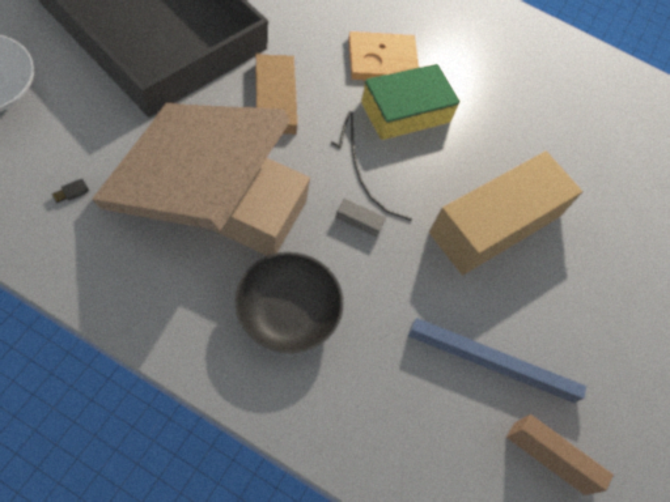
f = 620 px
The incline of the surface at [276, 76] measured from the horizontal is 0°.
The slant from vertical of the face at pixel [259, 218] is 90°.
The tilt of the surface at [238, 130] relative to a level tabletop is 29°.
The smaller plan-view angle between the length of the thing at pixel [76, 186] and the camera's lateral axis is 34°.
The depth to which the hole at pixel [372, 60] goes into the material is 0.004 m.
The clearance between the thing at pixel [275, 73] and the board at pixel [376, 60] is 0.075 m.
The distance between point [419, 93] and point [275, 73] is 0.180 m.
